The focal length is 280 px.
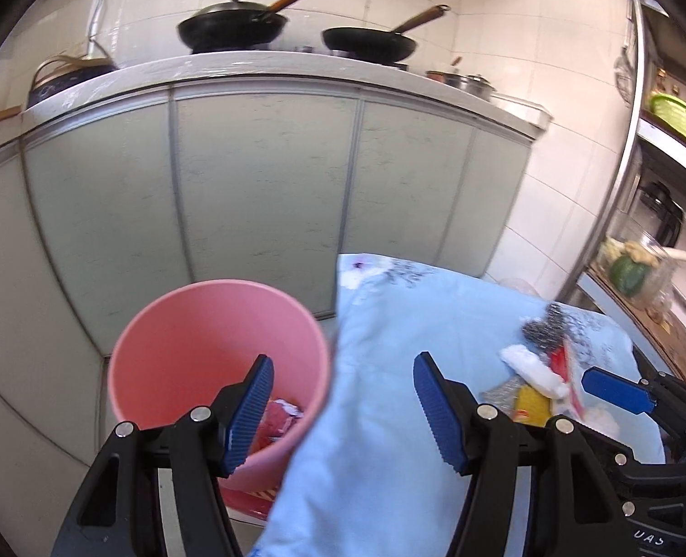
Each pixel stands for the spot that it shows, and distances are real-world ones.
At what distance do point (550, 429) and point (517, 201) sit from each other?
1187mm

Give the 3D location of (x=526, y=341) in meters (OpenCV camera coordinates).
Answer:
(0.243, 0.082, 0.309)

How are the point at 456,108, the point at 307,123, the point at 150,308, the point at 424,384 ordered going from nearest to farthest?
the point at 424,384 < the point at 150,308 < the point at 307,123 < the point at 456,108

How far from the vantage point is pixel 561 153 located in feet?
2.377

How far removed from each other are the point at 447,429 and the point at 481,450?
0.66 inches

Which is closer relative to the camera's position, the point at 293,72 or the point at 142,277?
the point at 293,72

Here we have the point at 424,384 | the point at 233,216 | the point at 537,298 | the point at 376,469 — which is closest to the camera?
the point at 424,384

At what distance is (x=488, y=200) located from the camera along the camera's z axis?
912 millimetres

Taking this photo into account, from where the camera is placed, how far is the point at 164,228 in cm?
51.7

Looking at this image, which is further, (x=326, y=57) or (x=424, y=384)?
(x=326, y=57)

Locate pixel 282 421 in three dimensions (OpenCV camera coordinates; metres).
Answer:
(-0.080, 0.187, 0.327)

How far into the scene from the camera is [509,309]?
351 millimetres

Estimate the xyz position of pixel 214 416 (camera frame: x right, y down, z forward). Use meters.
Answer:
(-0.039, 0.041, 0.071)

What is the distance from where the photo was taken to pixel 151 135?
39.3 cm

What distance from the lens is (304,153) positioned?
564mm

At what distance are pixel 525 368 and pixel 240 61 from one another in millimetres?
643

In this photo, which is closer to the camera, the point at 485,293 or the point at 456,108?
the point at 485,293

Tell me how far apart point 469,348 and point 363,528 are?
226 millimetres

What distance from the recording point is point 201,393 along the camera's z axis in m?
0.349

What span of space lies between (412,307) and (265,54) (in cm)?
51.2

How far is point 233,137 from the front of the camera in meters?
0.477

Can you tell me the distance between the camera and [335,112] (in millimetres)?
531

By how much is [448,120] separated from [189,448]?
829 mm
